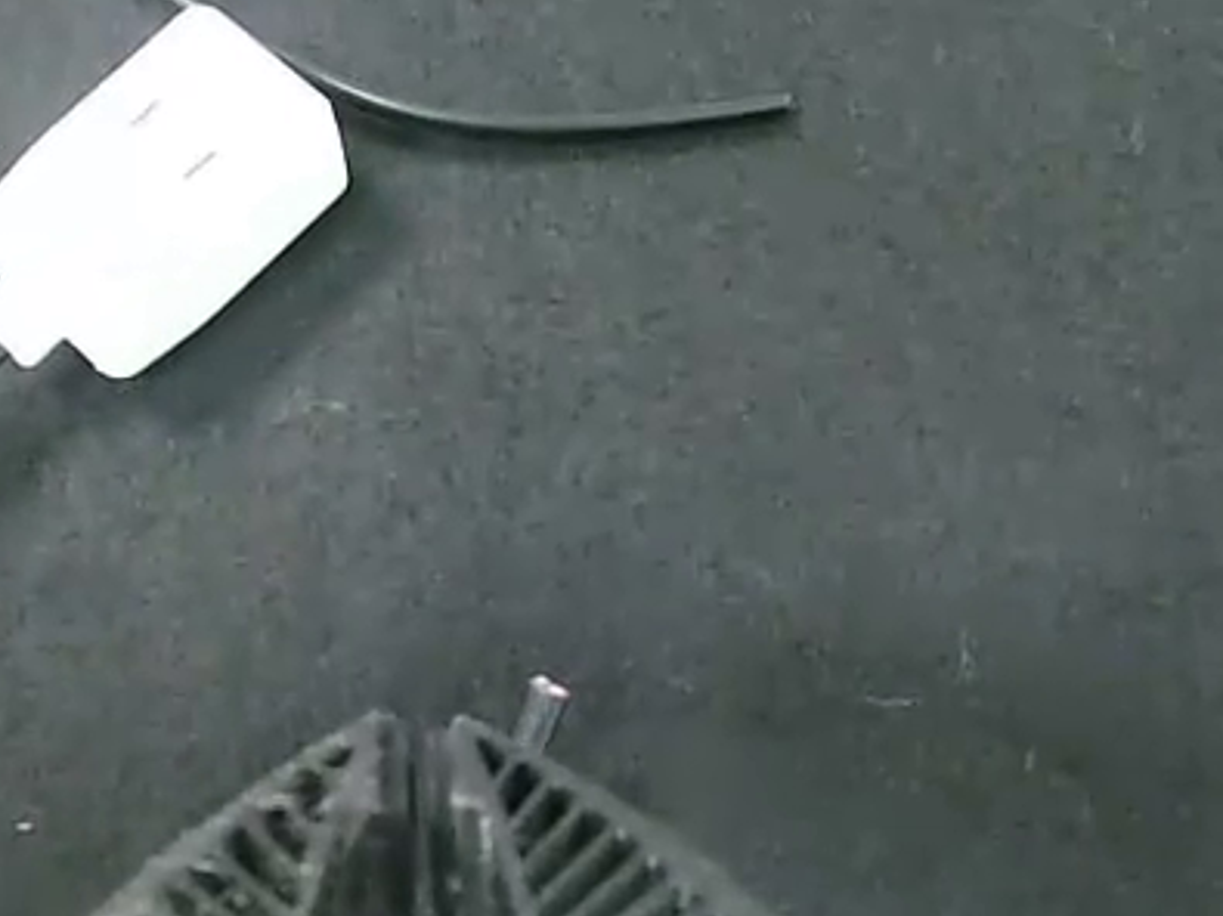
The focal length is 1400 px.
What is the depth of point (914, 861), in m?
0.184
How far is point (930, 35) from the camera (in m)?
0.214
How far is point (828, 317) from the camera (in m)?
0.204
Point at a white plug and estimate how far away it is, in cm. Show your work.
Location: (190, 168)
Opposite edges: (3, 342), (293, 72)
Span in pixels = √((293 − 3)² + (342 − 72)²) = 396 px
Actual span ≈ 5.6 cm
Distance from the camera = focal length × actual span ÷ span in pixels = 1400 × 5.6 ÷ 396 = 19.8 cm
